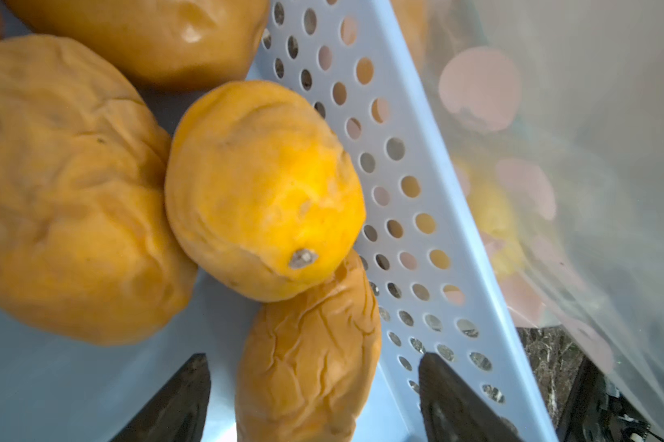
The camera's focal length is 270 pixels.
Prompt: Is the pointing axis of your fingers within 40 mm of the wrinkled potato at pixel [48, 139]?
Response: no

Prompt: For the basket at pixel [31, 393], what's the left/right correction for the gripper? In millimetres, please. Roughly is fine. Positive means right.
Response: -99

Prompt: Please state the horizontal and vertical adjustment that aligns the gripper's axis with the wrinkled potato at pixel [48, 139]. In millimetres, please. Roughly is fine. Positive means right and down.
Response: -67, -73

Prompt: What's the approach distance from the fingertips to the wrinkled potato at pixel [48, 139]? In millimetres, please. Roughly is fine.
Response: 7

